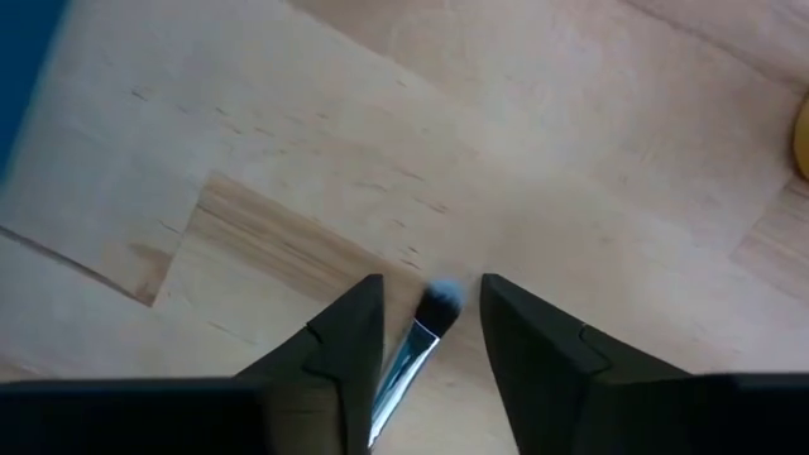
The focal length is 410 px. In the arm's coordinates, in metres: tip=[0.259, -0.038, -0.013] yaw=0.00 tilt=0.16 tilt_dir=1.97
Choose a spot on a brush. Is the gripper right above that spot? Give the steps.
Brush: at (420, 331)
Where the gripper would land: (441, 292)
Error right in the picture ≈ -0.005 m
Error up in the picture ≈ -0.011 m
Picture right, in the arm's axes = (cos(yaw), sin(yaw)) = (cos(0.00), sin(0.00)) = (1.000, 0.000)
Picture up, in the arm's axes = (-sin(yaw), cos(yaw)) = (0.000, 1.000)
Move = error right · picture right + error up · picture up = -0.005 · (1.000, 0.000) + (-0.011) · (0.000, 1.000) = (-0.005, -0.011) m
Target = tip + move = (0.259, -0.038) + (-0.005, -0.011) = (0.254, -0.049) m
Length of the move = √((-0.005)² + (-0.011)²) = 0.012 m
Lined up (within 0.02 m)? 0.012 < 0.02, so yes
